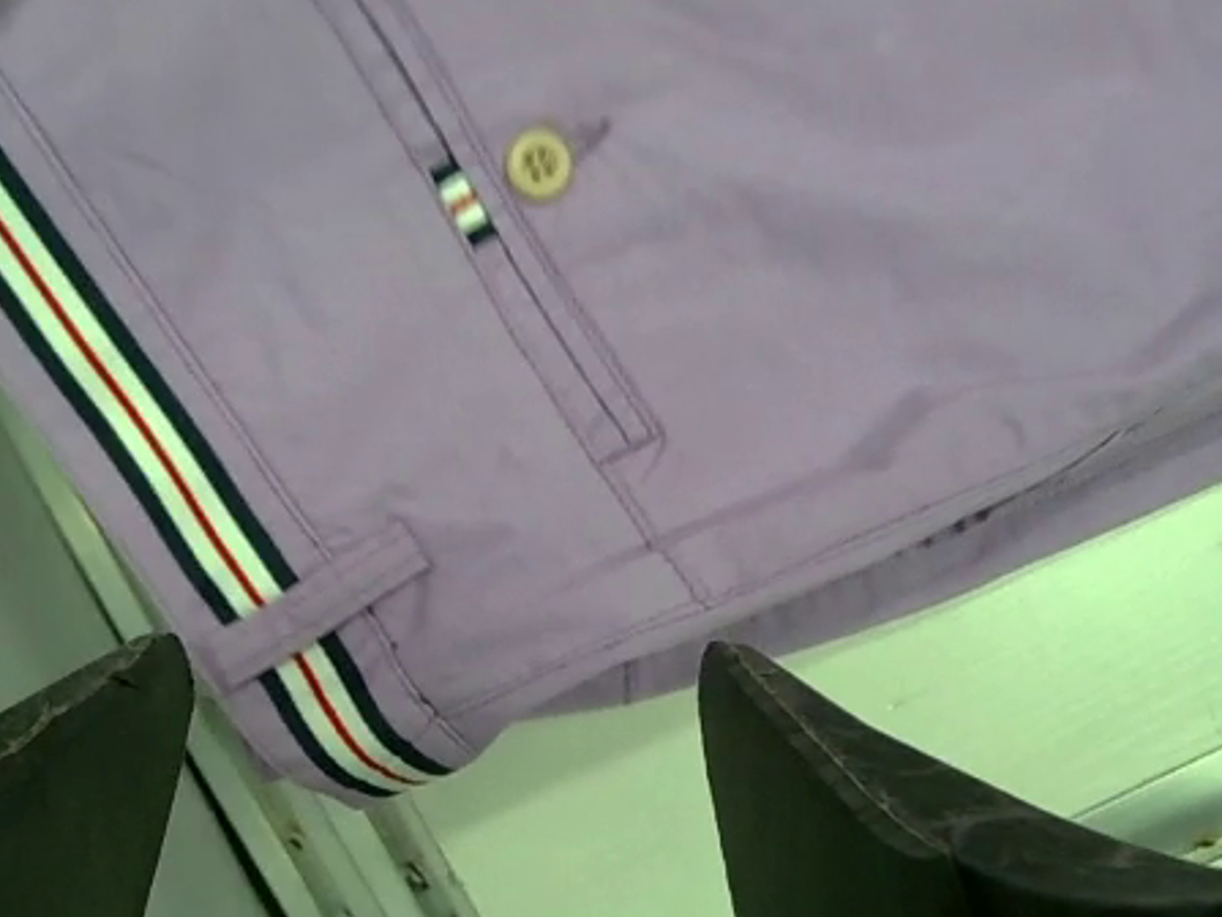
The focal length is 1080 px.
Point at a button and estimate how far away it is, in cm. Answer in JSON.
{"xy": [541, 156], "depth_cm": 22.1}
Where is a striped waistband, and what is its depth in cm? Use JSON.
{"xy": [94, 375], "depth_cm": 21.8}
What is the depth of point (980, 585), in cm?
25.6
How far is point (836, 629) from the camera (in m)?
0.259
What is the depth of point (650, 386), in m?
0.227
